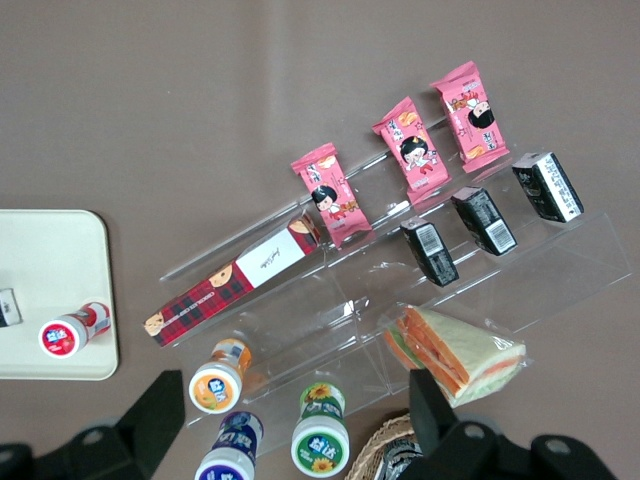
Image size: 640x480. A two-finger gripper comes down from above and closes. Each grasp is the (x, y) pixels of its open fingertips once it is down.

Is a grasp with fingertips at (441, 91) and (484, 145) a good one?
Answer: No

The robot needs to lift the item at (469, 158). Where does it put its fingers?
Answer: [[435, 133], [494, 111]]

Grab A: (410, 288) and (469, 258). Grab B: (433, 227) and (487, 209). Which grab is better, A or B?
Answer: A

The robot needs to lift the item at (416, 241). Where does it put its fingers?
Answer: [[406, 260], [448, 238]]

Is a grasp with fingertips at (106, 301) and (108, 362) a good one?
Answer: No

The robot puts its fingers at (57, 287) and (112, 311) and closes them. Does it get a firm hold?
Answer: No

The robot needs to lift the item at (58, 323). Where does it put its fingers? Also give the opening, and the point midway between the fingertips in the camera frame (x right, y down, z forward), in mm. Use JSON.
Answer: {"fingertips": [[58, 308], [89, 352]], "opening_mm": 75, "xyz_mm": [-350, 126, 534]}

